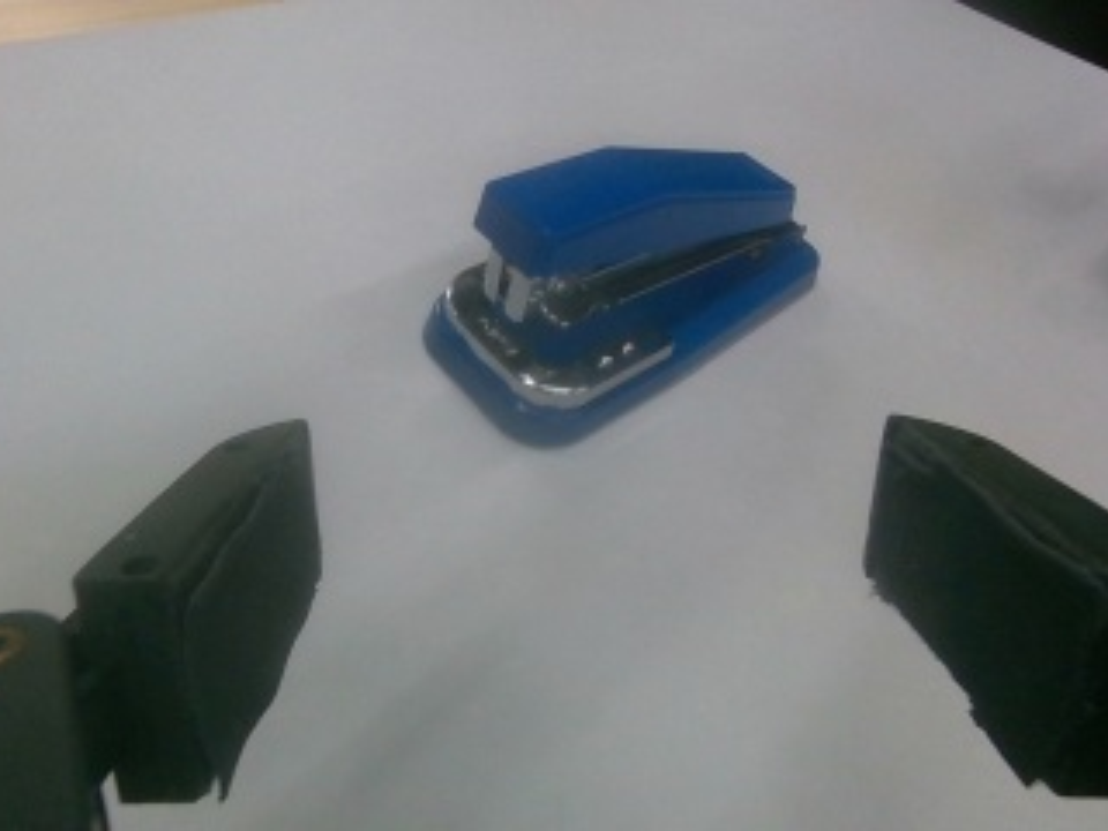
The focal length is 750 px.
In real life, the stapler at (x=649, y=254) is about 11.3 centimetres long.
